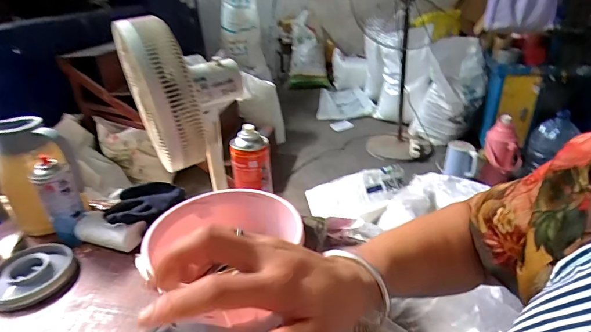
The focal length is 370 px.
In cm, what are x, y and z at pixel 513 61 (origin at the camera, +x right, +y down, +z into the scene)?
(118.9, -57.2, 199.2)

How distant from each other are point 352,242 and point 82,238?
1.778 feet

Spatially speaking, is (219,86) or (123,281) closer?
(123,281)

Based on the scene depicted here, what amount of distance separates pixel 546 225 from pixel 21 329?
705 millimetres

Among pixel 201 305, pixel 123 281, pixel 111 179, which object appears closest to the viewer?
pixel 201 305

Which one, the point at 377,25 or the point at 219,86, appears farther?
the point at 377,25

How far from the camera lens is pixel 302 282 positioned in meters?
0.241

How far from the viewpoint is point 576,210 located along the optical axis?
0.792ft

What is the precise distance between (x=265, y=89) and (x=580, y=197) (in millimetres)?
2269

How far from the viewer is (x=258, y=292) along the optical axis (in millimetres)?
224

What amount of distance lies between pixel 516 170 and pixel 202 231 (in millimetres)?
2286

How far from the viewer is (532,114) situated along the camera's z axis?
209.6 centimetres

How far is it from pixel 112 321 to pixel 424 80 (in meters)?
2.561

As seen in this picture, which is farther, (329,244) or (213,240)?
(329,244)

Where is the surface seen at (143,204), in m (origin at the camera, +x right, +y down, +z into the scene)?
(-0.309, 0.078, 0.740)

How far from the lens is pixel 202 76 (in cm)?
87.4

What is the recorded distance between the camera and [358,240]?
77.7 centimetres

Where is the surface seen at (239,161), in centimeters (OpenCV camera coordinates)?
(-9.6, -0.7, 62.5)

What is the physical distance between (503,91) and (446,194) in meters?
1.336

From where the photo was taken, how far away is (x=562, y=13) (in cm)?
190.6

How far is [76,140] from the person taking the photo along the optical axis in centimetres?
201.1

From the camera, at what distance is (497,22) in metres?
1.860

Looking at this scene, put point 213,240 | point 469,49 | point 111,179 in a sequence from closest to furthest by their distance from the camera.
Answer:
point 213,240
point 111,179
point 469,49
